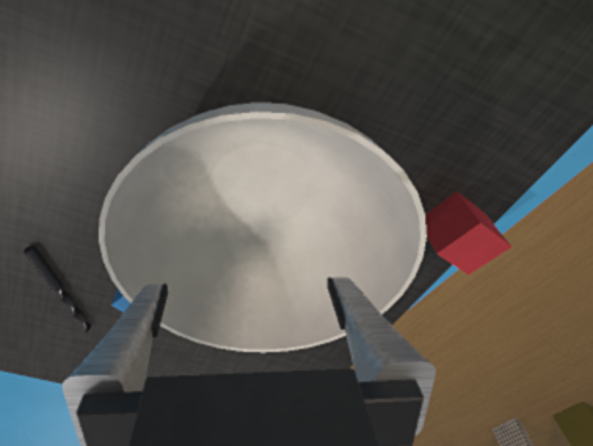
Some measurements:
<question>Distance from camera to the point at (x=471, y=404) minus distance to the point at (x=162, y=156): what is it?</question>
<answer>1901 millimetres</answer>
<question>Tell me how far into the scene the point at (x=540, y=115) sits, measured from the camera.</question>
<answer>254 millimetres</answer>
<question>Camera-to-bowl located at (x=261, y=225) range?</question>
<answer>288 millimetres</answer>
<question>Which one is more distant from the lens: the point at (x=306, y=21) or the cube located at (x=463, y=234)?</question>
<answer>the cube located at (x=463, y=234)</answer>
